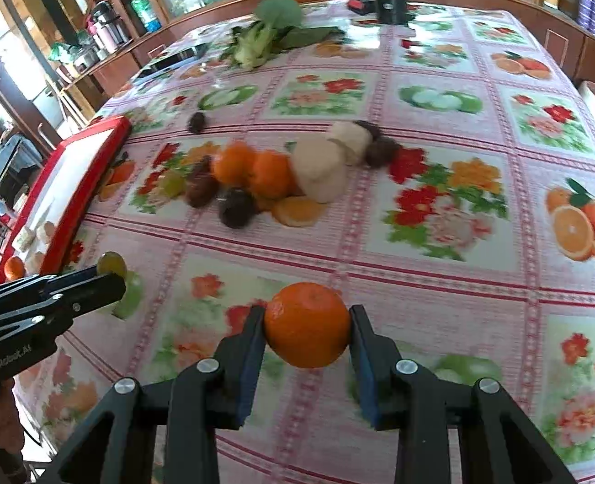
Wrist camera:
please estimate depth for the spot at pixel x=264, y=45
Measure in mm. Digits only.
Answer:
314
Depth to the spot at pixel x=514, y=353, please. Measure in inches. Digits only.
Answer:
4.4
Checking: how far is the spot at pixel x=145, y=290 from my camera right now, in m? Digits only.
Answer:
0.191
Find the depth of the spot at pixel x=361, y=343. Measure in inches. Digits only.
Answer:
3.6
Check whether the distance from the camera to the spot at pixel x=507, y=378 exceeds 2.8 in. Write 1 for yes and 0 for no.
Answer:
1
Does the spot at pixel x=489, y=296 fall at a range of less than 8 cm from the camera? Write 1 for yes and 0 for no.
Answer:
0
